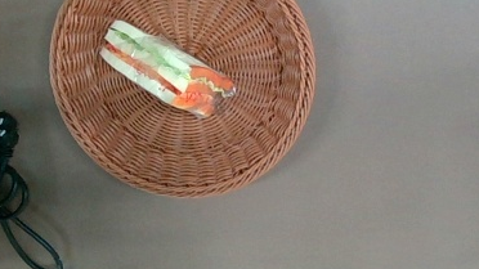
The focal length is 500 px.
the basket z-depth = 60.4 centimeters
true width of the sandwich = 5.3 centimeters
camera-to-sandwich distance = 50.0 centimeters
